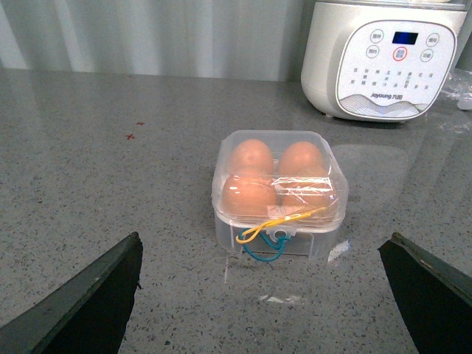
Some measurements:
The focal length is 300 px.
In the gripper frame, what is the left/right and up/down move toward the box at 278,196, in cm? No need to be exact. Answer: The gripper should go 2 cm to the right and 5 cm down.
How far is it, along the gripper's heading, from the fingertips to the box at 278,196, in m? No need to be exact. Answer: 0.10 m ahead.
